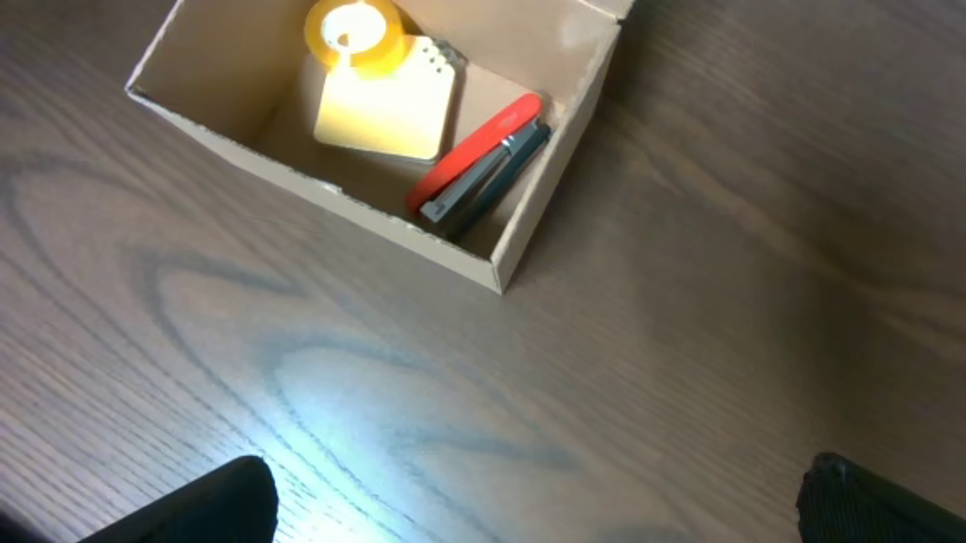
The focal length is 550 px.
Seen from the wrist camera, if the arm fetches the yellow tape roll and brings it back to the gripper's starting point, is the trip back a move to the left?
(a) yes
(b) no
Answer: b
If the image is split into two equal columns numbered 0 and 1 from the left, which holds the box at (222, 76), column 1 or column 0?
(a) column 1
(b) column 0
Answer: b
Hit the box at (222, 76) from its right side, as seen in the image: would it move toward the picture's middle?
(a) yes
(b) no
Answer: b
